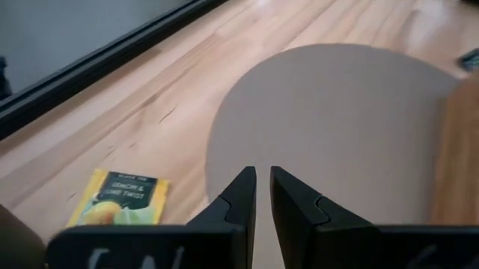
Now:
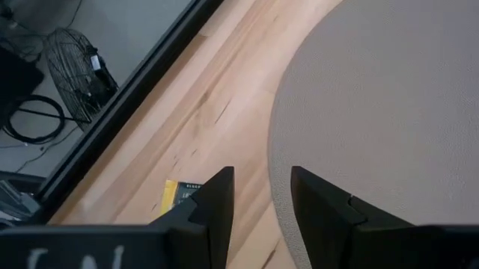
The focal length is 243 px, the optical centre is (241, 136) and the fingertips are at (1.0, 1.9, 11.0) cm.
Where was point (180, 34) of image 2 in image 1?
[138, 41]
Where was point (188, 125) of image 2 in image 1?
[130, 119]
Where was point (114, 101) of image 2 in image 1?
[46, 82]
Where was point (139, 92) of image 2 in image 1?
[79, 80]
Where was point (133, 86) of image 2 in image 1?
[75, 72]
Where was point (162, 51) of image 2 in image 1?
[114, 51]
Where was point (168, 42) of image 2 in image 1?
[121, 45]
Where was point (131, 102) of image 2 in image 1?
[67, 87]
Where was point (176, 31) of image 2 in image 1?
[134, 38]
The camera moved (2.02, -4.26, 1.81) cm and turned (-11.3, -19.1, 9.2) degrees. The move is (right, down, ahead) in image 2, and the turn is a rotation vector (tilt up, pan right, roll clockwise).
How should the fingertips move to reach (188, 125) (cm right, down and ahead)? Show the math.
In image 1: (130, 119)
Lens distortion: small
With the camera's turn undone = (130, 119) rotated by (11.3, 19.1, -9.2) degrees = (211, 84)
Disparity in y = 84 − 125 = -41 px
Pixels from centre = 84 − 136 = -52 px
Depth = (focal length × move down − pixels from centre × move ahead) ÷ disparity = (243 × (-4.26) − (-52) × 1.81) ÷ (-41) = (-1035.18 − (-94.12)) ÷ (-41) = -941.06 ÷ (-41) = 23.0 cm
Right of the camera = (x − centre x) × depth ÷ focal length = (188 − 241) × 23.0 ÷ 243 = -5.0 cm
Down from the camera = (y − centre y) × depth ÷ focal length = (125 − 136) × 23.0 ÷ 243 = -1.0 cm
Offset = (right, down, depth) − fingertips = (-5.0, -1.0, 23.0) − (1.0, 1.9, 11.0) = (-6.0, -2.9, 12.0) cm
Would closing now pinch that exact spot? no
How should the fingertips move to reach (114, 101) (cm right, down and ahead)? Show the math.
In image 1: (46, 82)
Lens distortion: small
With the camera's turn undone = (46, 82) rotated by (11.3, 19.1, -9.2) degrees = (140, 66)
Disparity in y = 66 − 101 = -35 px
Pixels from centre = 66 − 136 = -70 px
Depth = (focal length × move down − pixels from centre × move ahead) ÷ disparity = (243 × (-4.26) − (-70) × 1.81) ÷ (-35) = (-1035.18 − (-126.7)) ÷ (-35) = -908.48 ÷ (-35) = 26.0 cm
Right of the camera ≈ -13.7 cm
Down from the camera ≈ -3.8 cm
Offset = (right, down, depth) − fingertips = (-13.7, -3.8, 26.0) − (1.0, 1.9, 11.0) = (-14.7, -5.7, 15.0) cm
Would closing now pinch that exact spot? no
